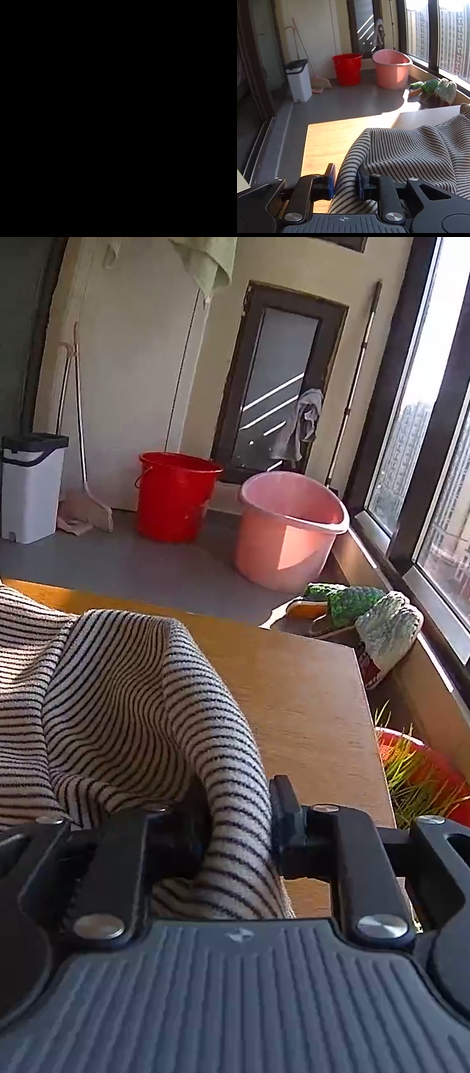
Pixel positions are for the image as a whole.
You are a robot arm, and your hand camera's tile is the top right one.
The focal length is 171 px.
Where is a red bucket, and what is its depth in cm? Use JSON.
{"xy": [347, 69], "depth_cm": 174.1}
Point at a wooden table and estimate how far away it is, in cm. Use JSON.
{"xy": [327, 137], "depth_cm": 27.8}
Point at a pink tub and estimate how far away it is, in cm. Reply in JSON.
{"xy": [392, 71], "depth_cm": 156.0}
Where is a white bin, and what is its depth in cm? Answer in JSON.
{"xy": [298, 80], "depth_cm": 150.2}
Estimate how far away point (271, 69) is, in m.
1.75
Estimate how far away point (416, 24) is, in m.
1.56
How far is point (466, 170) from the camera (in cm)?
15.2
